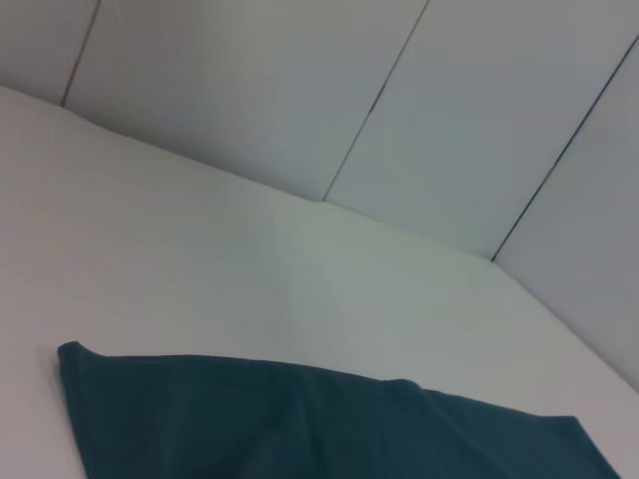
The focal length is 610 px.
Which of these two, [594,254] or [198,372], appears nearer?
[198,372]

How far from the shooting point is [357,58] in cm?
86.1

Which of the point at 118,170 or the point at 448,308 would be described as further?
the point at 448,308

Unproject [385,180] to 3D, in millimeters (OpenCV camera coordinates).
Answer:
(117, -103, 983)

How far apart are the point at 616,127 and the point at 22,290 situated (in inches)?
36.57

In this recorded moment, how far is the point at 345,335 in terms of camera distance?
0.595m

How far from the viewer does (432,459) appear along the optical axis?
1.565 ft

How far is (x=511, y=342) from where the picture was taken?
0.807m

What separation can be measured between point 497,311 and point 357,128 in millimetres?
341

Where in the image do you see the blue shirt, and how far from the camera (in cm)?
(300, 419), 43.9 cm

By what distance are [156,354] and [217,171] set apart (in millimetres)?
461

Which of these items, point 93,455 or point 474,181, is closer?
point 93,455

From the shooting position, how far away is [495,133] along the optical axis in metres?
1.006

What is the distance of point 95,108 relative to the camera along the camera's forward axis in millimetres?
779

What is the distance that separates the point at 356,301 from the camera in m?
0.681

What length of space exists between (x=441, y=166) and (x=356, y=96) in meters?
0.207

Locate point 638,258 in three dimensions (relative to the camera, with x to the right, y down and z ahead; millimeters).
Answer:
(489, 23, 924)

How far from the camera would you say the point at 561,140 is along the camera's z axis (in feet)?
3.466
